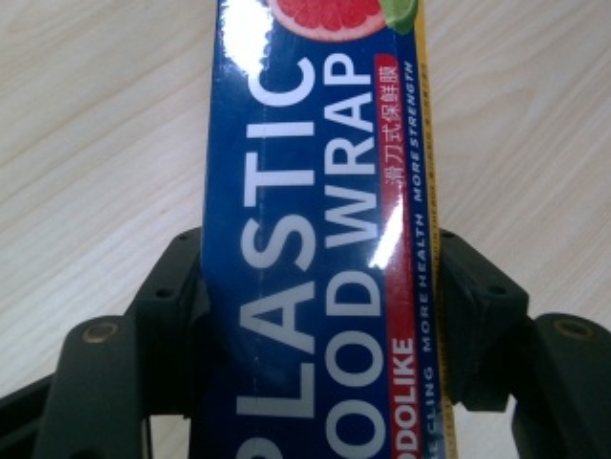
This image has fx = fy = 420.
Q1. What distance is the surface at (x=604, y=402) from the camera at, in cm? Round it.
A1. 6 cm

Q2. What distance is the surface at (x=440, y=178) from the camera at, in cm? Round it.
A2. 22 cm

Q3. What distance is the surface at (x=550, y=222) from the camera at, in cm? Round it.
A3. 23 cm

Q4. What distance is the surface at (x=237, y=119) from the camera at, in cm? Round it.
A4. 9 cm

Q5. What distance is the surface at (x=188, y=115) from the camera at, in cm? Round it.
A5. 20 cm

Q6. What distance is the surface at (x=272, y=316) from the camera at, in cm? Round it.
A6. 8 cm

